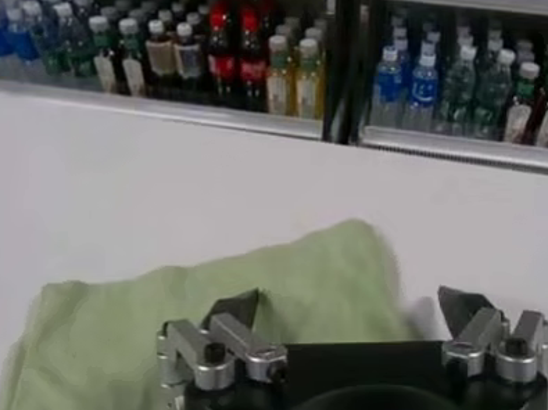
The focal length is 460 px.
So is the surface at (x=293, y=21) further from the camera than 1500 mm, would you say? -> No.
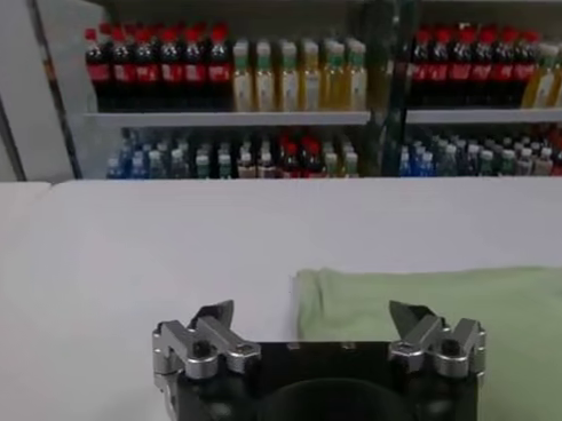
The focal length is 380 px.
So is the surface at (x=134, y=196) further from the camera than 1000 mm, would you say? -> No.
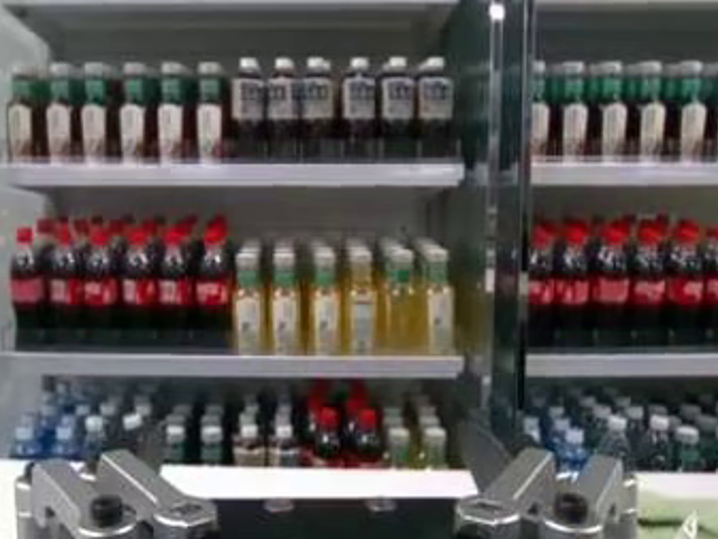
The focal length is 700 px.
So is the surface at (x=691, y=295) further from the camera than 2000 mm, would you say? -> No.
